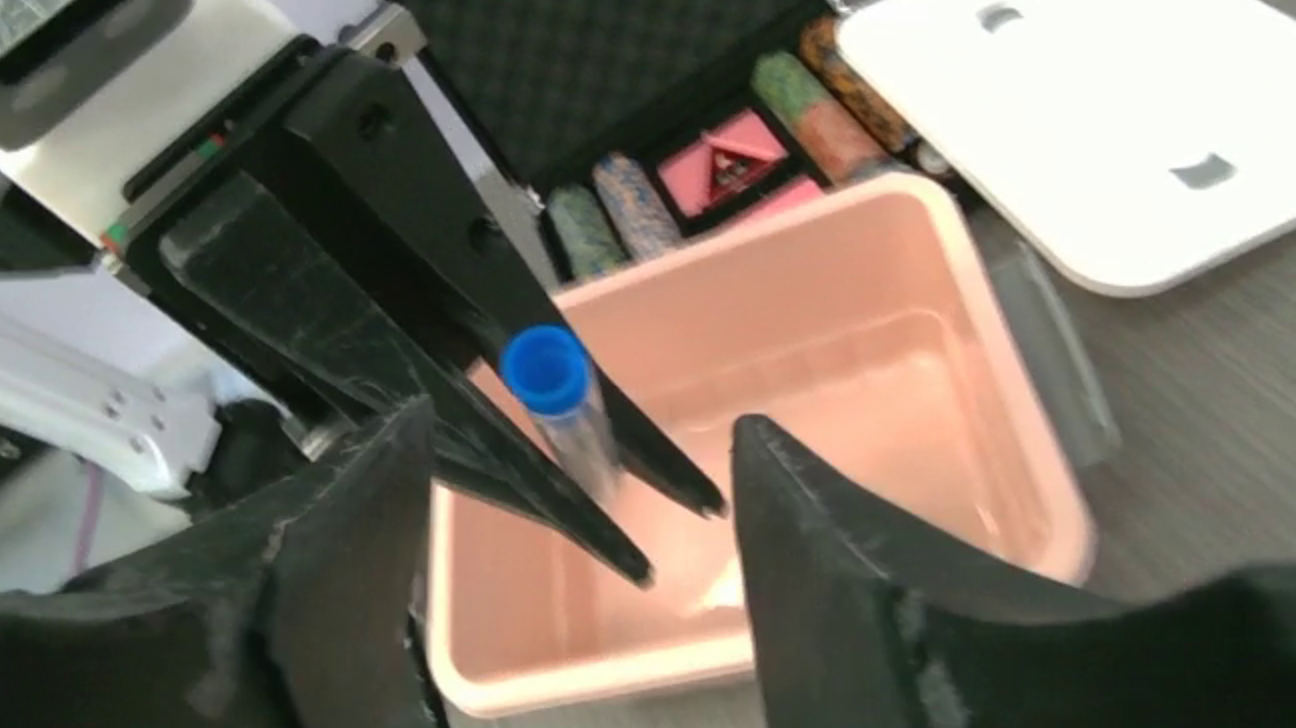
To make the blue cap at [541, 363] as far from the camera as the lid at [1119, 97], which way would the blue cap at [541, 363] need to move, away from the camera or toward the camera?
away from the camera

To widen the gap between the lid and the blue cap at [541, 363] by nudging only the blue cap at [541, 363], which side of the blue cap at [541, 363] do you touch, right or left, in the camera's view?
right

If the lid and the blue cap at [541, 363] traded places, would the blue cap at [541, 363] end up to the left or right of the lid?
right

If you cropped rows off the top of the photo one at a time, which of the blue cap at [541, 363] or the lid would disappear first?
the lid

